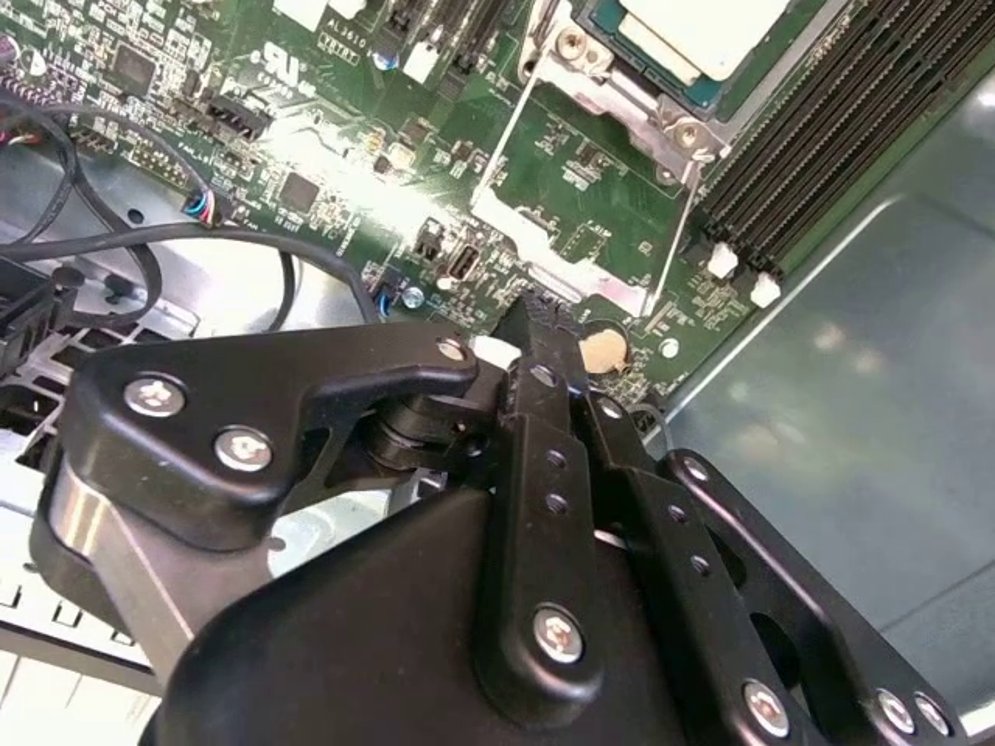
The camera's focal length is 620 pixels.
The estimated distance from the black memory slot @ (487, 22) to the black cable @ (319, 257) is 91 mm.
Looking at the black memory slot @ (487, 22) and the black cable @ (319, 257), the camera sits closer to the black memory slot.
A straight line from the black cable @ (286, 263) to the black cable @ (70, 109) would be 79 mm long.
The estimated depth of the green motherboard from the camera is 197 mm.
